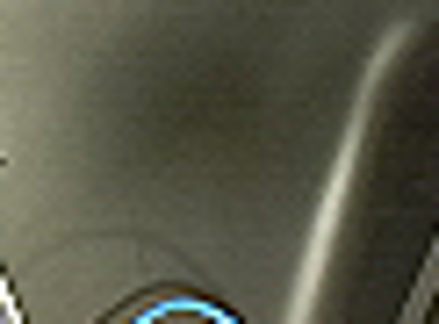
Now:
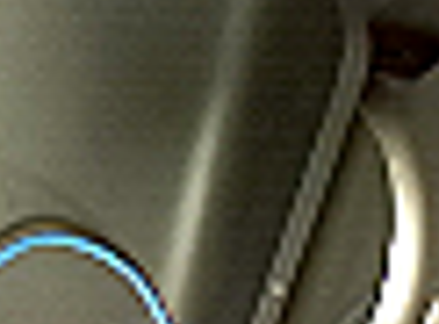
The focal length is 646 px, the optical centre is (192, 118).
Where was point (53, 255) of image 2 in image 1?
[185, 320]
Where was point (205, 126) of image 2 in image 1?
[325, 203]
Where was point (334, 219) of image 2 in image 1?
out of view
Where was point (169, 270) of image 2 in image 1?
out of view
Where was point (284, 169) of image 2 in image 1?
[405, 250]
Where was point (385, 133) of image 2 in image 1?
out of view
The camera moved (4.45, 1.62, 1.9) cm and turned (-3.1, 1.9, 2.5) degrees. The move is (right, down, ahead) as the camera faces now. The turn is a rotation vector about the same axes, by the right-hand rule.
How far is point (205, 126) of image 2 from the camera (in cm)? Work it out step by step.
Same point in image 1: (325, 203)
Lens distortion: small
Without the rotation = (325, 203) rotated by (3.1, -1.9, -2.5) degrees = (305, 162)
Parallax in x = 305 − 205 = 100 px
Pixels from centre = 305 − 192 = 113 px
Depth = (focal length × move right − pixels from centre × move ahead) / parallax = (646 × 4.45 − 113 × 1.9) / 100 = (2874.7 − 214.7) / 100 = 2660 / 100 = 26.6 cm
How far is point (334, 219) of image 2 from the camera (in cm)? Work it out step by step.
Same point in image 1: out of view, so can't triangulate
Depth by eye ≈ 24.7 cm
